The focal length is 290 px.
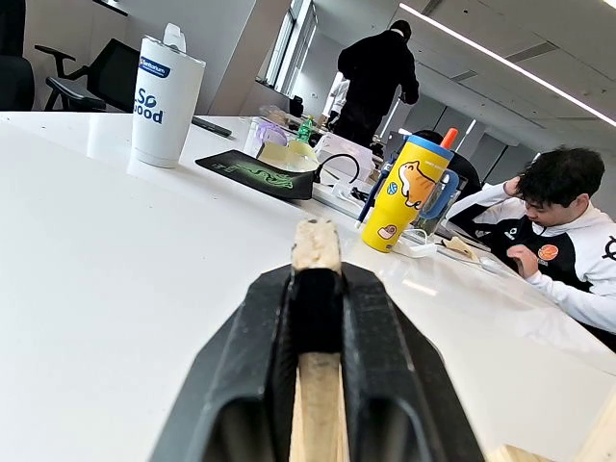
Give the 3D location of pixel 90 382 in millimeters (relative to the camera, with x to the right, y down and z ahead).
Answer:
(-118, 69, 154)

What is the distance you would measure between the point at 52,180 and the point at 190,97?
0.223 metres

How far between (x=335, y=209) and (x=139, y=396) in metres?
0.590

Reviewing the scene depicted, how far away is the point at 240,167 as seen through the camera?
66.4 cm

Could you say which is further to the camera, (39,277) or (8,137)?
(8,137)

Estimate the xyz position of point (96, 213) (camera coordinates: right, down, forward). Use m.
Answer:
(-0.214, -0.039, 0.287)

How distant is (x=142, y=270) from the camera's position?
24.3cm

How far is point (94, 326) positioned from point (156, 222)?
16.0 cm

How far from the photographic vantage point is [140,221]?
0.998ft

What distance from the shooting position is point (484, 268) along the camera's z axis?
0.808 metres

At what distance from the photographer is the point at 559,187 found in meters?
0.894

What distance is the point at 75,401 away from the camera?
0.469 ft

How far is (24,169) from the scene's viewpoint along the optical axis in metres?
0.298

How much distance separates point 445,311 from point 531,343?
167 mm

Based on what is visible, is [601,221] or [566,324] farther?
[601,221]

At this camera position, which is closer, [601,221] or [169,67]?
[169,67]

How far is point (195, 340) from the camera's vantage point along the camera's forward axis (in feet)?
0.671

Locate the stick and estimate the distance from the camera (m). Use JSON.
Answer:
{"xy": [316, 260], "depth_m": 0.079}
